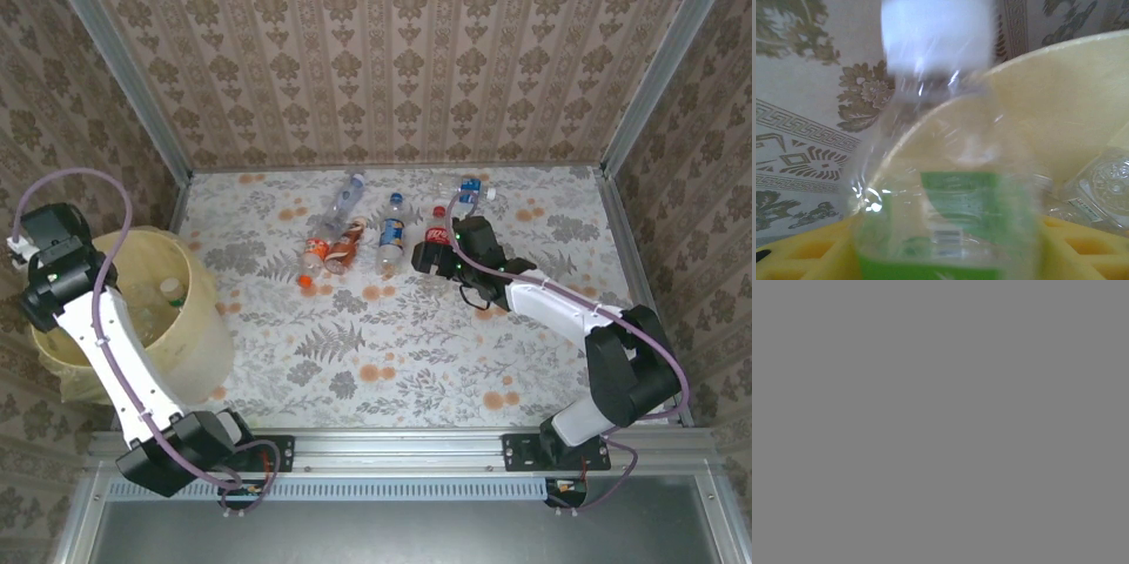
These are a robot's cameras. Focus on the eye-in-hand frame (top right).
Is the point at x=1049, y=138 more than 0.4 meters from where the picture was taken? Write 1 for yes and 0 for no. 0
